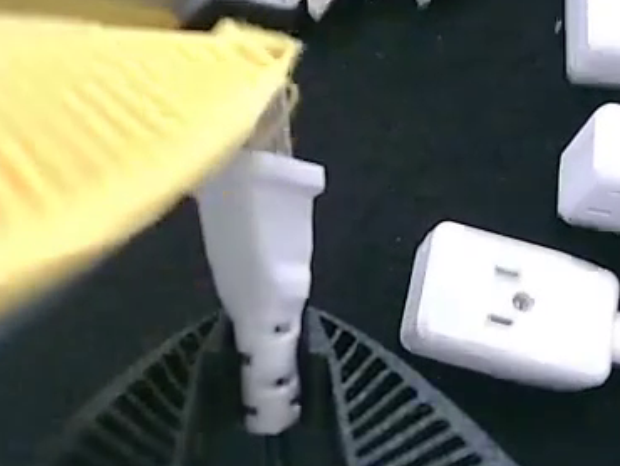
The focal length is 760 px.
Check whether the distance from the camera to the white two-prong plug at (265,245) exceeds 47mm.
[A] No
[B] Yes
B
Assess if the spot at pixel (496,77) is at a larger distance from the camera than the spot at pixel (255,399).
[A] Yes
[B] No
A
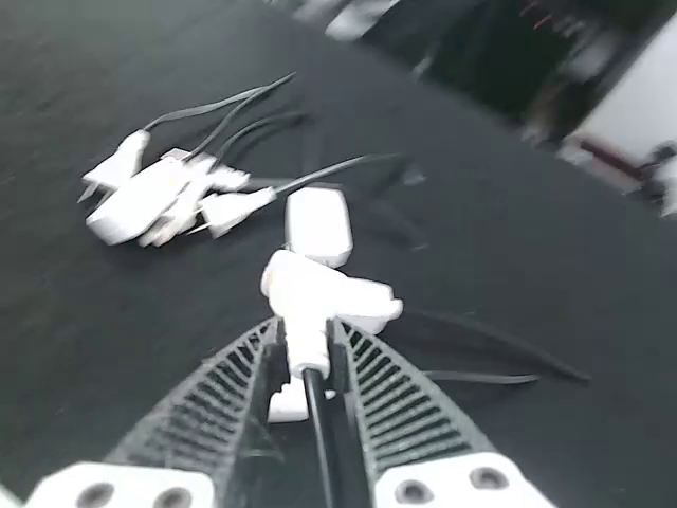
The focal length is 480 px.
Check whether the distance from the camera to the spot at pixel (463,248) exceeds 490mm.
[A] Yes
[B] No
B
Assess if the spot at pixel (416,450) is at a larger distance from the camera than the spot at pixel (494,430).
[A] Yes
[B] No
B
